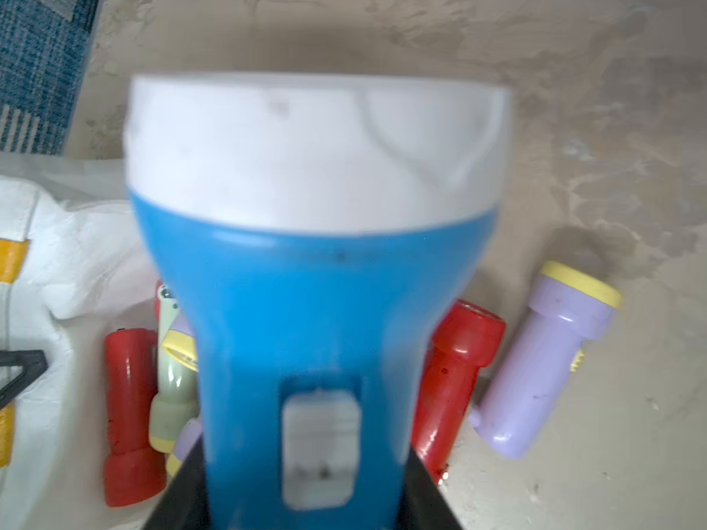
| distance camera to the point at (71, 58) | 51.5cm |
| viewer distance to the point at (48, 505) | 24.4cm |
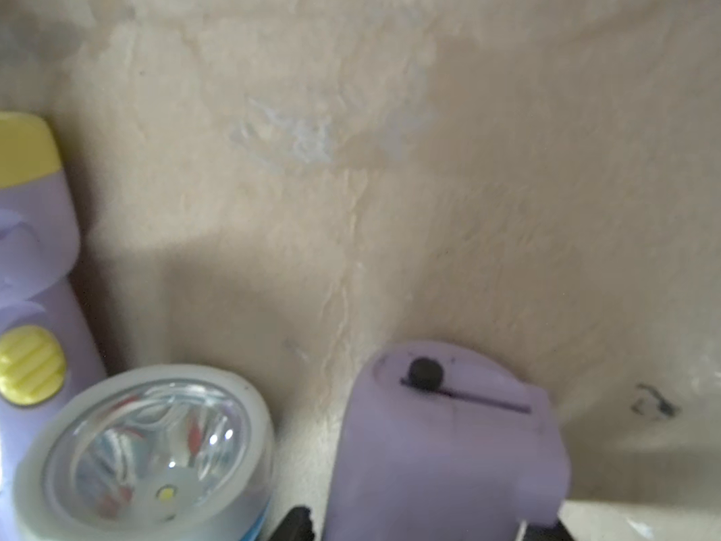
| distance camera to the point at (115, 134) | 11.4cm |
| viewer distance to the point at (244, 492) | 9.4cm |
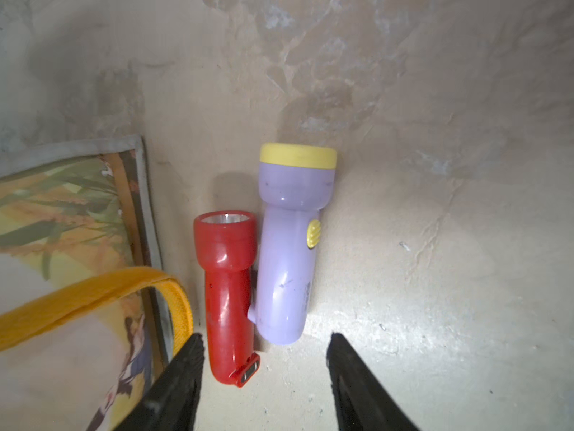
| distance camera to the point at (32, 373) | 10.2cm |
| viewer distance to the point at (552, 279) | 13.4cm |
